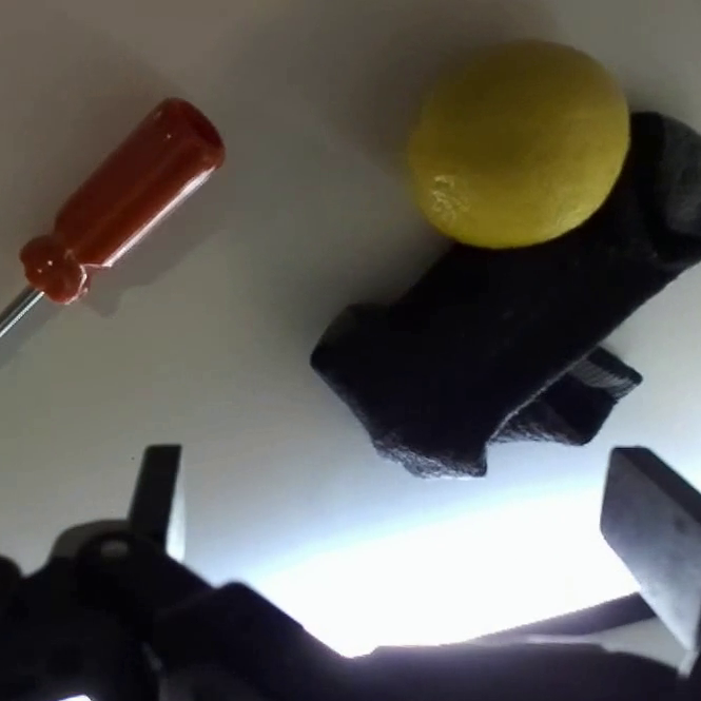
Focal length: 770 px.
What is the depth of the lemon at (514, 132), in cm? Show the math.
True size ~ 6.3 cm
Edges: (494, 49), (542, 241)
Size in pixels = sqrt((542 - 494)**2 + (241 - 49)**2) = 198 px
Distance = focal length * true size / size in pixels = 770 * 6.3 / 198 = 24.5 cm
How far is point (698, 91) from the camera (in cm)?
29.0
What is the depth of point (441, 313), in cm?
30.9
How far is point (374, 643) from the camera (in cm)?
49.6
